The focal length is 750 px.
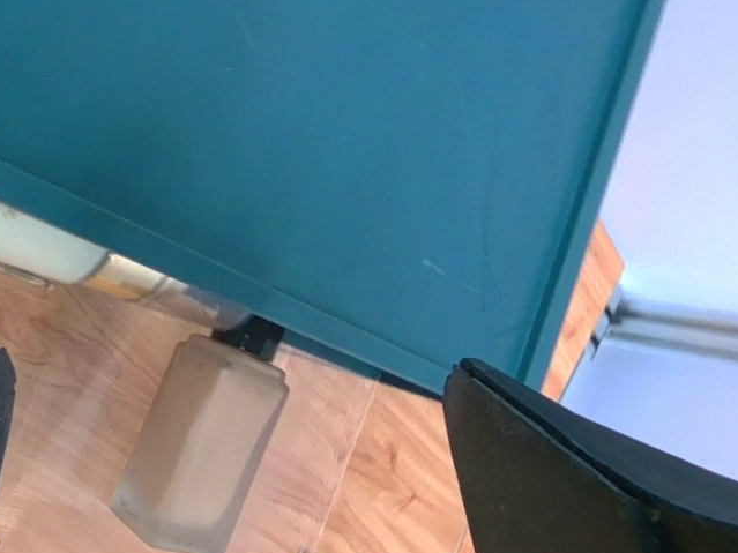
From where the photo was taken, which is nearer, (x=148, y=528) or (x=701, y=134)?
(x=148, y=528)

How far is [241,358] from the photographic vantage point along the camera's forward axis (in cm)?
24.2

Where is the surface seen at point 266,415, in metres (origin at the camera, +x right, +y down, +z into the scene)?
(-0.036, 0.048, 0.257)

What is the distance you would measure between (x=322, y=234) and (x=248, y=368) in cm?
6.2

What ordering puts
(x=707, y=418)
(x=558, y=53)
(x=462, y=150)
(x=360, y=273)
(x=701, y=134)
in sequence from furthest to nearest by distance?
1. (x=707, y=418)
2. (x=701, y=134)
3. (x=558, y=53)
4. (x=462, y=150)
5. (x=360, y=273)

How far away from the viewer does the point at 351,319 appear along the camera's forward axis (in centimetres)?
22.0

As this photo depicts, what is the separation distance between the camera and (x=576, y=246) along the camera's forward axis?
0.295m

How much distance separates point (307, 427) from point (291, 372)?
3.7 cm

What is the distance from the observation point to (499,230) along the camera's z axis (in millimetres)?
266

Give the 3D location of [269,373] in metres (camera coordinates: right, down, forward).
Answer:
(-0.034, 0.033, 0.252)

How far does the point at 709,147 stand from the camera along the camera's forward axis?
20.32 inches

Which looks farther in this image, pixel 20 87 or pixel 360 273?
pixel 360 273

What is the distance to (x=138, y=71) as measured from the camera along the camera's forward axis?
0.163 metres

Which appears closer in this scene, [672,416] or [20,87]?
[20,87]

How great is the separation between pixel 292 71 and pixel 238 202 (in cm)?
3.8

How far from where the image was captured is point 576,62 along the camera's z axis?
0.933 ft

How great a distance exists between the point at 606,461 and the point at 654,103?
454 millimetres

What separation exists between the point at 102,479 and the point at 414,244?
20.4cm

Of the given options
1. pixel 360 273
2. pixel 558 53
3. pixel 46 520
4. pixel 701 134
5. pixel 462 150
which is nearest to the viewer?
pixel 360 273

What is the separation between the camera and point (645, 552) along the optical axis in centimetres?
8.2

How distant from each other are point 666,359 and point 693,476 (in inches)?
25.10

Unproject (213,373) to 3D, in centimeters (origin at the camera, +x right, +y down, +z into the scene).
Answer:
(-5.1, 3.2, 24.0)

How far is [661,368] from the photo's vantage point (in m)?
0.692
